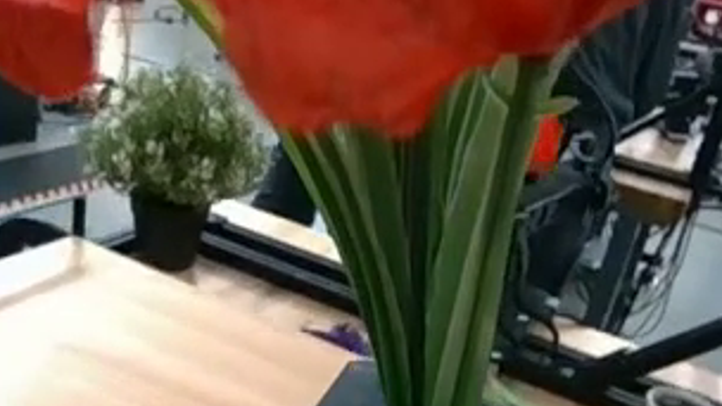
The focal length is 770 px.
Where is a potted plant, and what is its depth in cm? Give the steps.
Location: (174, 143)
Edges: (109, 109), (217, 199)
Size in pixels = sqrt((217 - 109)^2 + (199 - 109)^2) = 141 px
Physical size: about 14.0 cm
Distance from the camera = focal length * physical size / size in pixels = 770 * 14.0 / 141 = 76.5 cm
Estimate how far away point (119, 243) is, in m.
0.844
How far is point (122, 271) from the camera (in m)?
0.493
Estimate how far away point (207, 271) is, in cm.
86.2
